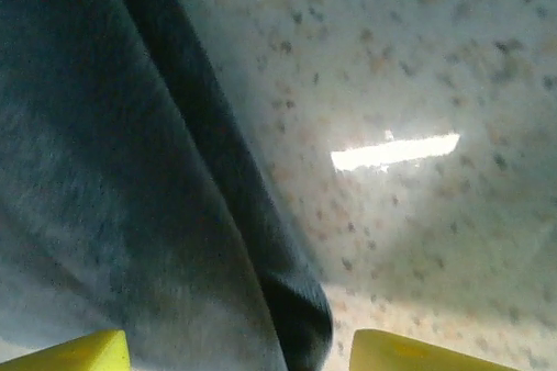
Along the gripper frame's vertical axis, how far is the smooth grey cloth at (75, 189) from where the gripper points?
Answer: In the gripper's own frame, the smooth grey cloth at (75, 189)'s up/down displacement from the approach line is 3.1 cm up.
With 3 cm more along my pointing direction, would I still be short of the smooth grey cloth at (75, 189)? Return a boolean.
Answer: false
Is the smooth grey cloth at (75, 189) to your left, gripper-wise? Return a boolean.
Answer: true
